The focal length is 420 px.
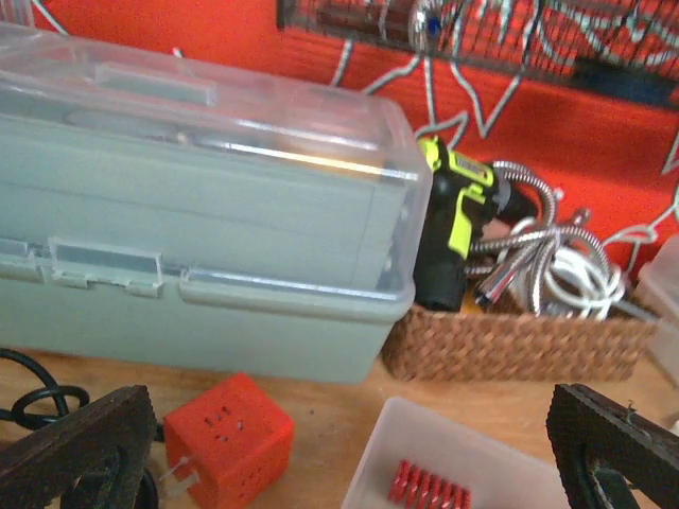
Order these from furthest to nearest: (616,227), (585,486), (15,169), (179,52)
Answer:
(616,227), (179,52), (15,169), (585,486)

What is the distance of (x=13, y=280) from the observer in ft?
0.933

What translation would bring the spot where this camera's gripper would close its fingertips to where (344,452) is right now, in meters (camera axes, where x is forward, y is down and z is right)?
(0.225, 0.116, -0.003)

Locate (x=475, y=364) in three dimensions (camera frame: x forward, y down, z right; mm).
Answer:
(383, 97, 120)

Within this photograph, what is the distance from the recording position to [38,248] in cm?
27.0

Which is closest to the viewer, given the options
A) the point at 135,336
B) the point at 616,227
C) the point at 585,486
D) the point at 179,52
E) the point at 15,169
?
the point at 585,486

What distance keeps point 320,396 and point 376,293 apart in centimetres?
12.0

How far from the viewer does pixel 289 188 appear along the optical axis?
26.3 centimetres

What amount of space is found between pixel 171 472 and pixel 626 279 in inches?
24.39

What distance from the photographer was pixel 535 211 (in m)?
0.468

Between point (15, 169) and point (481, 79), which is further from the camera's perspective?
point (481, 79)

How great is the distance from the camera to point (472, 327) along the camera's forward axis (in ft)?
1.174

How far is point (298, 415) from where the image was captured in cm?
34.0

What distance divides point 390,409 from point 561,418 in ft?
0.670

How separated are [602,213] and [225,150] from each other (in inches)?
19.69

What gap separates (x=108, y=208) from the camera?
10.42 inches

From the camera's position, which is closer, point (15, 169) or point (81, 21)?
point (15, 169)

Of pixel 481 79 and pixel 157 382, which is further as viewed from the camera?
pixel 481 79

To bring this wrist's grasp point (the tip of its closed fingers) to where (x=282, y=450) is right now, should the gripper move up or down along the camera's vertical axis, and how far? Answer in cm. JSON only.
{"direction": "down", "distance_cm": 9.2}

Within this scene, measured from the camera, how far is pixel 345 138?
277mm

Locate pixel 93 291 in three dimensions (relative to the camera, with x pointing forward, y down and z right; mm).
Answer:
(289, 22, -178)

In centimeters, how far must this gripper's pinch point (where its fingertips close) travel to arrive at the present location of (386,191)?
18.9

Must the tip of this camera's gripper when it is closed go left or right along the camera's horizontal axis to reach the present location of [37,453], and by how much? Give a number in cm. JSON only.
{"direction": "left", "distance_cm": 4.8}

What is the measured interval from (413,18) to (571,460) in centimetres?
29.8

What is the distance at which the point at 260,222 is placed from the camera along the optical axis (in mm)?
275

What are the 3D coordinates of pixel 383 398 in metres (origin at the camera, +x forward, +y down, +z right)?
(0.371, 0.124, 0.033)

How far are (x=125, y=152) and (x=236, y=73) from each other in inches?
6.13
